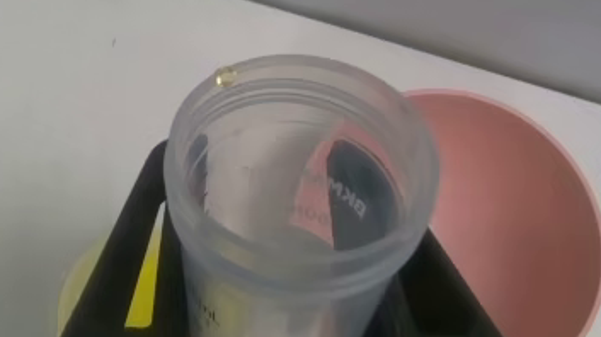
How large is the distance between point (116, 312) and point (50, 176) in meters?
0.282

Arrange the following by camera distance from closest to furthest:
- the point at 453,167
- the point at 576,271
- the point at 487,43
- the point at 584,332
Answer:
the point at 584,332 < the point at 576,271 < the point at 453,167 < the point at 487,43

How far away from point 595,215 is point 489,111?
0.070 m

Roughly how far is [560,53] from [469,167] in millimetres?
94

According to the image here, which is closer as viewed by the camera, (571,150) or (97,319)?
(97,319)

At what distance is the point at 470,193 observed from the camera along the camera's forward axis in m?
0.333

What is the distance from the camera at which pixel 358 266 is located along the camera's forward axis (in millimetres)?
80

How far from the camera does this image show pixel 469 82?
38.5 cm

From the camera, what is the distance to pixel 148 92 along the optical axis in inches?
13.78

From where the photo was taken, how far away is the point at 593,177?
380mm

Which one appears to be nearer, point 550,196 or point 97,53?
point 550,196

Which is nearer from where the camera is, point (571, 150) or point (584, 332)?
point (584, 332)

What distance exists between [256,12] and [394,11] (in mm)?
90

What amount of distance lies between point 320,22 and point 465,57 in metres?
0.097

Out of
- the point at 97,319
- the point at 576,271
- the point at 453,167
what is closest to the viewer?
the point at 97,319

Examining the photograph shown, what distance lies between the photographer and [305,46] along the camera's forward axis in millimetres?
374

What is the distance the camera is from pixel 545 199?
1.025 ft

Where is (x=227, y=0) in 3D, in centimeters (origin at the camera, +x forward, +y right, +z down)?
(37.5, -5.1, -11.4)

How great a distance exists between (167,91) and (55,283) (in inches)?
5.48

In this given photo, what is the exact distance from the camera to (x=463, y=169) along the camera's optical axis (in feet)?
1.078

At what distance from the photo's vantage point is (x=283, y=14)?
1.240 feet

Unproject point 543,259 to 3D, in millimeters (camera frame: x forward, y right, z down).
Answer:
(314, 127, 49)

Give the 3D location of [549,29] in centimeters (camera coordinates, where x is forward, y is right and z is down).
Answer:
(33.7, 13.8, -7.8)
